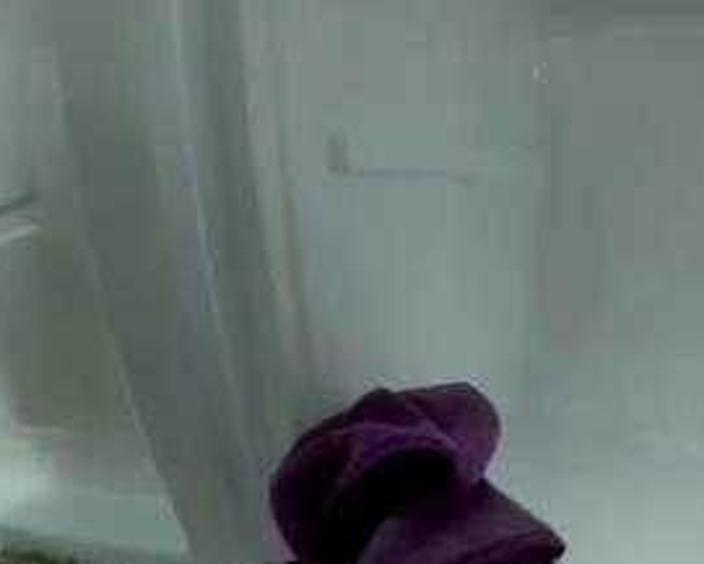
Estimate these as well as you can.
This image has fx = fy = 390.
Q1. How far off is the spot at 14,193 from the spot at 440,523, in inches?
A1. 8 in

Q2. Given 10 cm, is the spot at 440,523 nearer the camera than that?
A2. yes

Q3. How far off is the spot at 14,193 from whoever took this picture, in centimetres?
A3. 14 cm

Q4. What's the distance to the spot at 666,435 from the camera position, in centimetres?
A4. 16 cm

